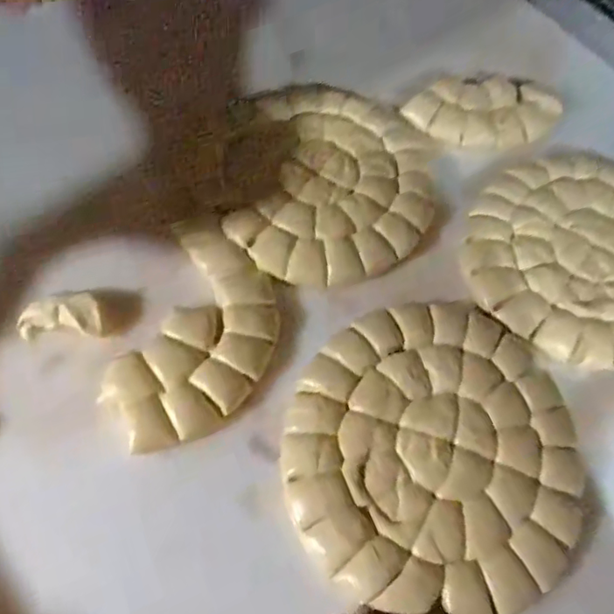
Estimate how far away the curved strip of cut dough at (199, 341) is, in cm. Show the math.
Endpoints: (235, 243), (133, 453)
True size ≈ 21.8 cm
Apparent size = √((235 - 133)² + (453 - 243)²) = 233 px
Focal length ≈ 590 px
Distance = focal length × true size / apparent size = 590 × 21.8 / 233 = 55.2 cm
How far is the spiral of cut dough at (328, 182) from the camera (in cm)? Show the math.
Endpoints: (223, 219), (434, 217)
True size ≈ 23.1 cm
Apparent size = √((434 - 223)² + (219 - 217)²) = 211 px
Distance = focal length × true size / apparent size = 590 × 23.1 / 211 = 64.6 cm
